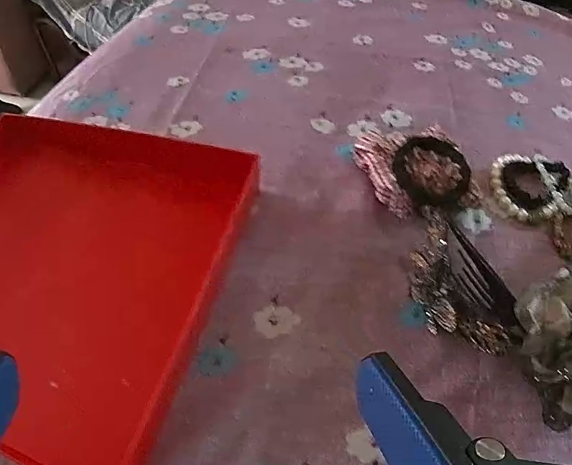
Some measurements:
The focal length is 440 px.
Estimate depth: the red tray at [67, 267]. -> About 27.1cm.
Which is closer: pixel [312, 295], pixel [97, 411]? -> Closer: pixel [97, 411]
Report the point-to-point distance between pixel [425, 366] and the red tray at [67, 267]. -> Roughly 23.8cm in a straight line.
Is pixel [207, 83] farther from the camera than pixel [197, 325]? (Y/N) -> Y.
